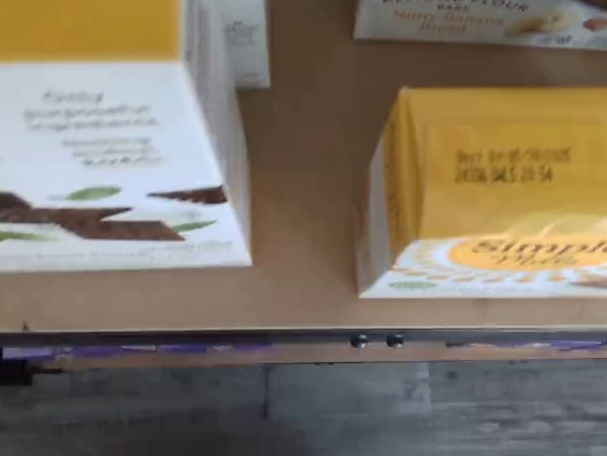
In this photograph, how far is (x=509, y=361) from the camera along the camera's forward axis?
1.001 metres

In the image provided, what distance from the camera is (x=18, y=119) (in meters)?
0.123

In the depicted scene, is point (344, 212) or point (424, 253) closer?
point (424, 253)

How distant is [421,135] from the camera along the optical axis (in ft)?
0.540

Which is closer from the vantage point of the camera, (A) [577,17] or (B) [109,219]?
(B) [109,219]

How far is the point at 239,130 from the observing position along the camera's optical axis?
0.783ft

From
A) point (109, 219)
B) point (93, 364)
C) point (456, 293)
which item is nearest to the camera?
point (109, 219)

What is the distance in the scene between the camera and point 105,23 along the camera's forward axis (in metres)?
0.106

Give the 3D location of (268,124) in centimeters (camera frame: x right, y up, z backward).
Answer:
(-1.8, 5.3, -31.1)

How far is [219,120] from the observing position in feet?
0.535

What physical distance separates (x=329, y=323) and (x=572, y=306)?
118mm

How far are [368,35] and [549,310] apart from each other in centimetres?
16.6

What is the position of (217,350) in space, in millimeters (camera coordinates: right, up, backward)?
(-110, -157, -774)

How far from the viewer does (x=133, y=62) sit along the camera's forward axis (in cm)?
10.5

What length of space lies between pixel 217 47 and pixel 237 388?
879mm

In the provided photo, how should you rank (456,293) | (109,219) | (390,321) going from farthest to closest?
(390,321) → (456,293) → (109,219)

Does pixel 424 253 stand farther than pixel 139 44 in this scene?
Yes

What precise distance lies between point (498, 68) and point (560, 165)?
17.6cm

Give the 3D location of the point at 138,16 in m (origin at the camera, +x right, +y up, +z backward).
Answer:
(-0.028, 0.037, -0.106)

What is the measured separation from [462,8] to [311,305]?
160mm

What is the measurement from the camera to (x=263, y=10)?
0.825 feet

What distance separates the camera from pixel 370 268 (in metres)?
0.245

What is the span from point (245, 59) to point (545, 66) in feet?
0.522
